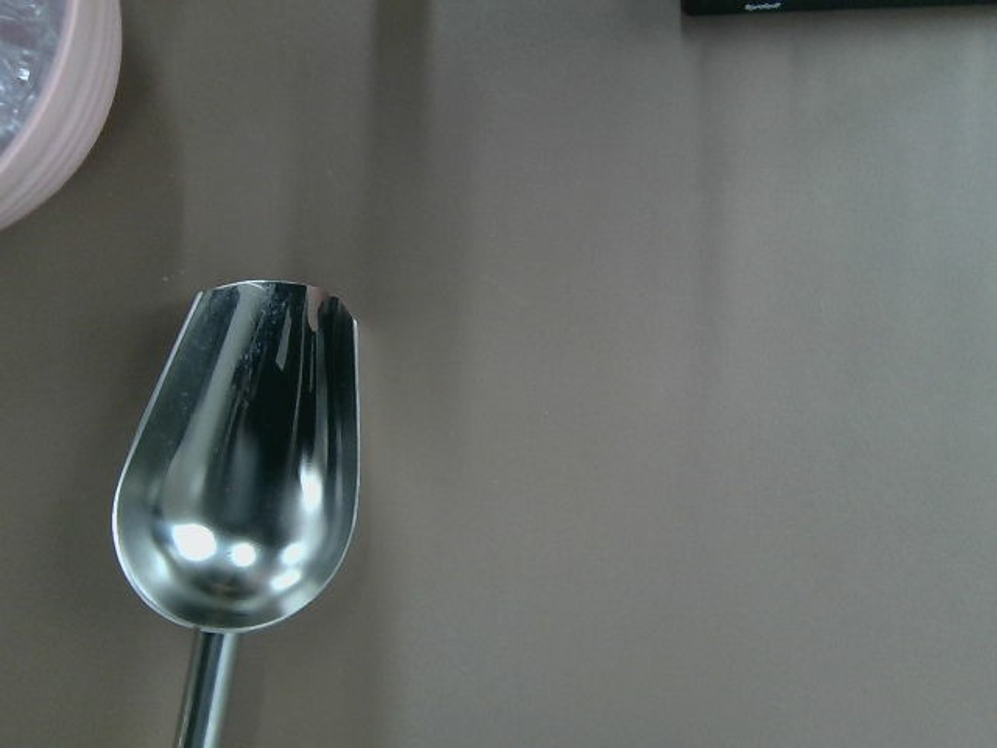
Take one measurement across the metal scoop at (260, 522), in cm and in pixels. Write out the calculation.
Actual size: about 9.7 cm
Endpoints: (122, 472), (343, 552)
Size in the image = sqrt((343 - 122)^2 + (552 - 472)^2) = 235 px
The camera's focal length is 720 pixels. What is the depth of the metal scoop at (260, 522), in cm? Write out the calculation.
Depth = focal length * actual size / size in the image = 720 * 9.7 / 235 = 29.7 cm
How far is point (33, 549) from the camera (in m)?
0.334
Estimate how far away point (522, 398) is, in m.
0.336
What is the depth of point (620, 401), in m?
0.336
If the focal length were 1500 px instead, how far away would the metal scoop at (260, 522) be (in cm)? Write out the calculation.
Depth = focal length * actual size / size in the image = 1500 * 9.7 / 235 = 61.9 cm
